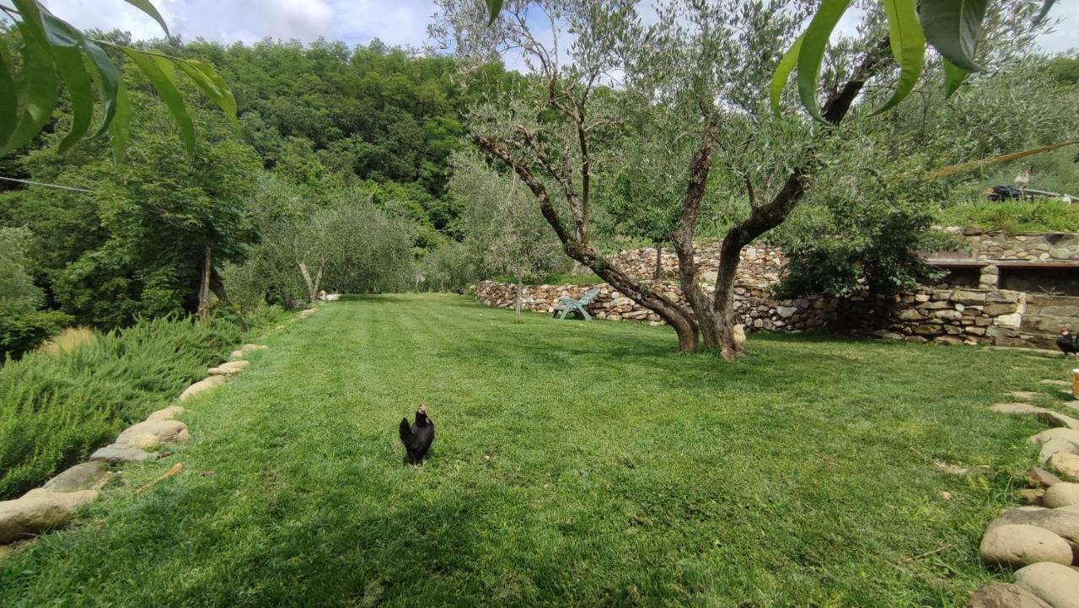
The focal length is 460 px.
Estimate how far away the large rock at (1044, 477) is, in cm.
294.1
